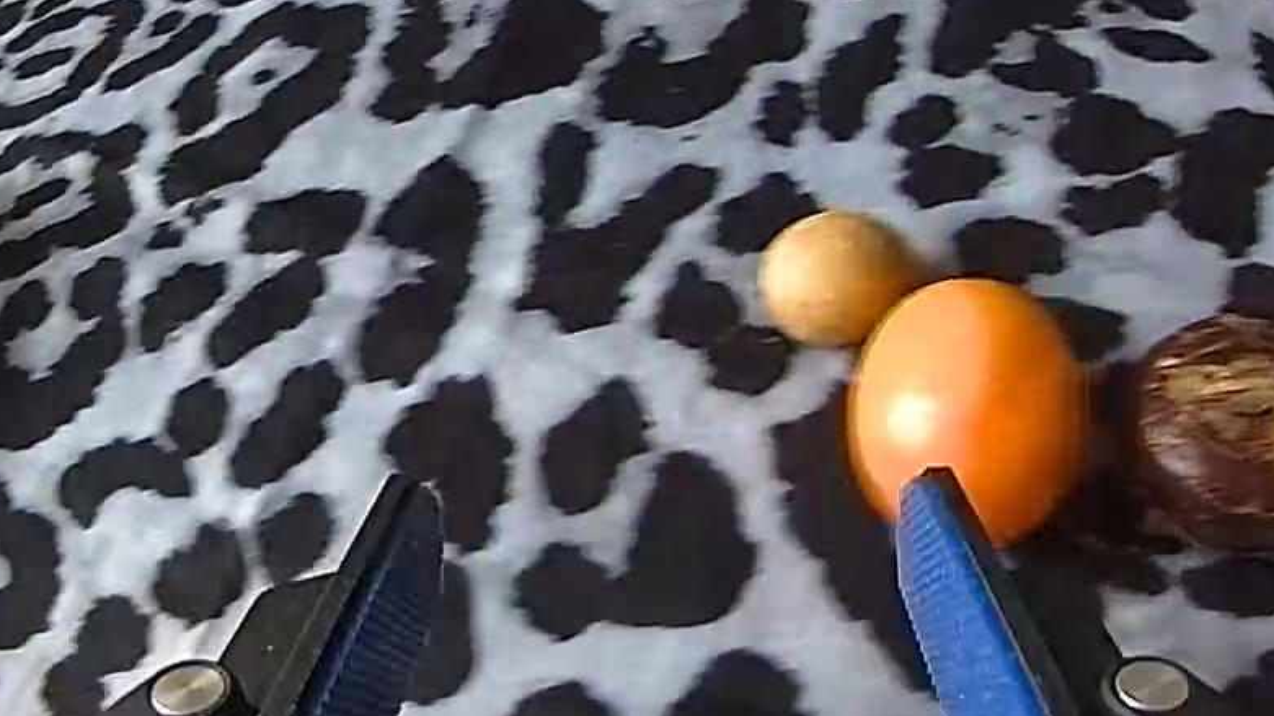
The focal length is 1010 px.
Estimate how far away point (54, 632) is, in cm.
17.2
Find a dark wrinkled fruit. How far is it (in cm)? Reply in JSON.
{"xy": [1235, 436], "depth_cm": 13.7}
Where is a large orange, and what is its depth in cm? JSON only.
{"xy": [964, 384], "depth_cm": 14.3}
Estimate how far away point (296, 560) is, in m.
0.176
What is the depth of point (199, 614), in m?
0.171
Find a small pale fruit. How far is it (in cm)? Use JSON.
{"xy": [837, 273], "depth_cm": 17.7}
